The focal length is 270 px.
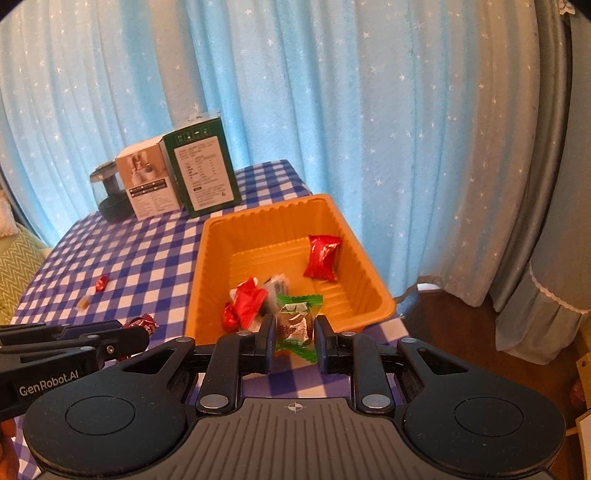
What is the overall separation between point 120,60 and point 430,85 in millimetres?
993

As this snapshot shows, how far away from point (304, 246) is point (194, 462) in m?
0.421

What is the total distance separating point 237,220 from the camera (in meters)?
0.443

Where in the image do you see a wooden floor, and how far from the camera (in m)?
(454,325), 1.085 m

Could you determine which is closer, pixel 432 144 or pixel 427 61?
pixel 427 61

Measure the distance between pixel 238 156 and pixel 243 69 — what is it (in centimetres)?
28.1

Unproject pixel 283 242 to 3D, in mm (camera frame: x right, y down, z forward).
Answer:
(-19, -23, 468)

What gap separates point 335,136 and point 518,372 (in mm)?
1214

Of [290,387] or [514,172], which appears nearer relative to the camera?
[290,387]

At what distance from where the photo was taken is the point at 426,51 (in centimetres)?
57.6

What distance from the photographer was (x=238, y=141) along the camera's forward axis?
81.8cm

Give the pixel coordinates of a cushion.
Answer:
(17,266)

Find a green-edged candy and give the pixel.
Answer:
[296, 325]

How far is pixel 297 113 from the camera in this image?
77.0cm

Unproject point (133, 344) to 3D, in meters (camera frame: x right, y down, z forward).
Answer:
(-0.100, 0.055, 0.143)

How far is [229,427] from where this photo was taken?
48 millimetres

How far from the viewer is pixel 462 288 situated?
44.60 inches

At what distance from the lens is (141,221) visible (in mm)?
633

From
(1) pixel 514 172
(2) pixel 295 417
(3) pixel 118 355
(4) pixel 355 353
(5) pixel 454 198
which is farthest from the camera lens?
(5) pixel 454 198

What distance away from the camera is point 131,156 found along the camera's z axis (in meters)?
0.548
